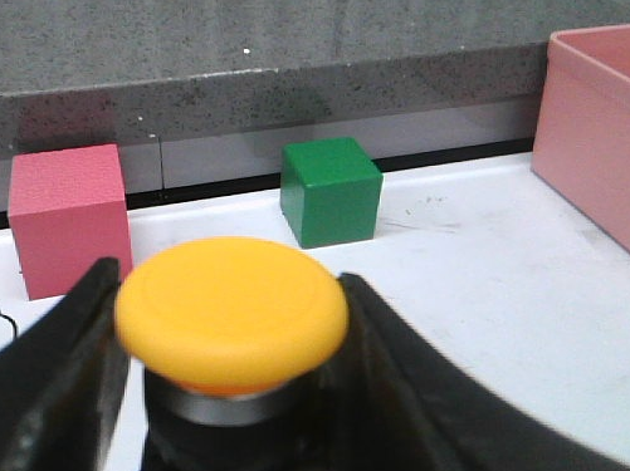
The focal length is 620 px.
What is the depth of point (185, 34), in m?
0.43
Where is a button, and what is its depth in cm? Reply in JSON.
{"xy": [226, 314], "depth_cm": 9.6}
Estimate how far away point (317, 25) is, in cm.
44.8
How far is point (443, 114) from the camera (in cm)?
43.6
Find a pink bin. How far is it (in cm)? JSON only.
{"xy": [584, 153], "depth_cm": 39.5}
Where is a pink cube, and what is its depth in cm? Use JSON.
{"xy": [67, 214], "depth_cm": 31.8}
